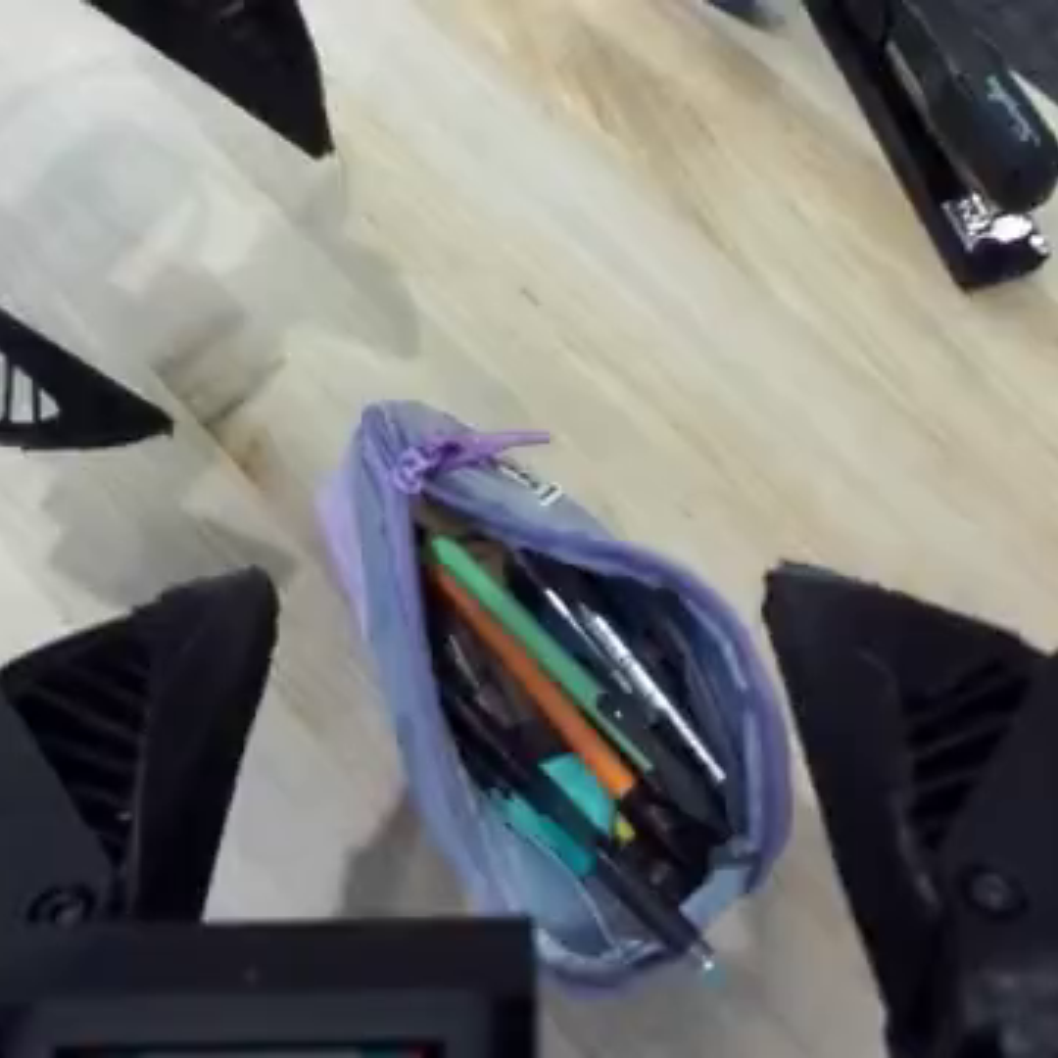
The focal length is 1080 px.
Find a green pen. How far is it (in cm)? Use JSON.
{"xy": [459, 562], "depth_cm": 38.8}
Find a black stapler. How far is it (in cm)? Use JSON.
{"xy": [968, 142], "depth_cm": 45.0}
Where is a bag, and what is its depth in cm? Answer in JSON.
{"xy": [421, 454], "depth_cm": 34.9}
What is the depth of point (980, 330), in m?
0.472
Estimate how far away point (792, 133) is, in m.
0.509
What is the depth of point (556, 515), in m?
0.348
